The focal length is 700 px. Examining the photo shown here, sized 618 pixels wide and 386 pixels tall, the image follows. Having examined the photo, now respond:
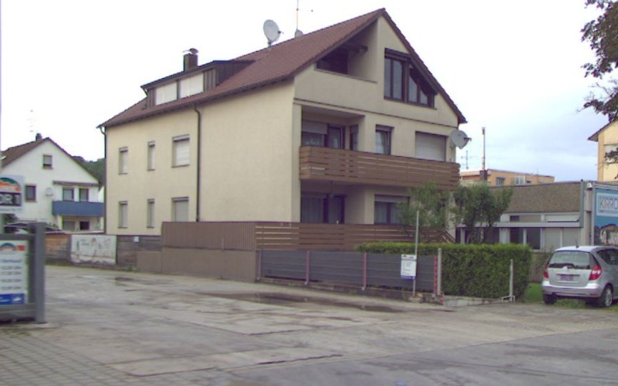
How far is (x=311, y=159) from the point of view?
24.8 m

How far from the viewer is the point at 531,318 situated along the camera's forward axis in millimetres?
13946

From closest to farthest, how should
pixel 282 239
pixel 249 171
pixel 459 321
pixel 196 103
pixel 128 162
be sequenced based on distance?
pixel 459 321, pixel 282 239, pixel 249 171, pixel 196 103, pixel 128 162

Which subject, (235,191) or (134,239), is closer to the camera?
(235,191)

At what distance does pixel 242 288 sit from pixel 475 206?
978 cm

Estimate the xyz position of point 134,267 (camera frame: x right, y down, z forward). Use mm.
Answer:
(-7600, 3118, 30709)

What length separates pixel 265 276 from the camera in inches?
920

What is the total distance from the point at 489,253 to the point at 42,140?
45.5m

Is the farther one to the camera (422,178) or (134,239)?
(134,239)

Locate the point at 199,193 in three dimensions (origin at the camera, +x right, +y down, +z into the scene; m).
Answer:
(-4.60, 0.03, 29.81)

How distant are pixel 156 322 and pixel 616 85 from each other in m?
18.2

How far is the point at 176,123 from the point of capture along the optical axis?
3171 cm

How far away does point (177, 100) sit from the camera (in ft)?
104

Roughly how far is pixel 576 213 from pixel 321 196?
490 inches

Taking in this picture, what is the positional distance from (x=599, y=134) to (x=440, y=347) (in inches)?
1843

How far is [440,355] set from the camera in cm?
925

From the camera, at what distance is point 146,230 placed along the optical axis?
3365 cm

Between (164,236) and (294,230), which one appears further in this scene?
(164,236)

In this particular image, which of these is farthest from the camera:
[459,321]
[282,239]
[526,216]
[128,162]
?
[526,216]

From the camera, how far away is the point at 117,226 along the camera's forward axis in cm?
3618

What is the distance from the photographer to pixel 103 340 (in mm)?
9901

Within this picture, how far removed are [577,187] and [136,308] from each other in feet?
76.0

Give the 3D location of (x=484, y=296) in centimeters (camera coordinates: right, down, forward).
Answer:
(508, 285, 2004)
